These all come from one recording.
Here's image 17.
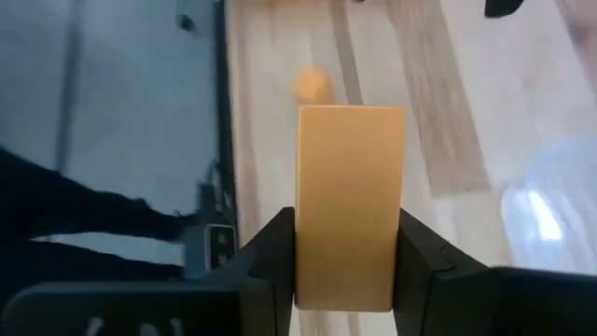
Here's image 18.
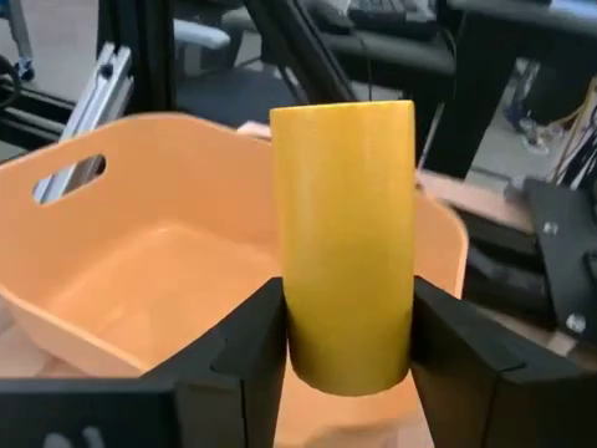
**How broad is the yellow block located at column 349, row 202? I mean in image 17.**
Roughly 3.1 centimetres.

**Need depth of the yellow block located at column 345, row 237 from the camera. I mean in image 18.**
Roughly 8.0 centimetres.

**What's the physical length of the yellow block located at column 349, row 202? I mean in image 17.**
Roughly 6.2 centimetres.

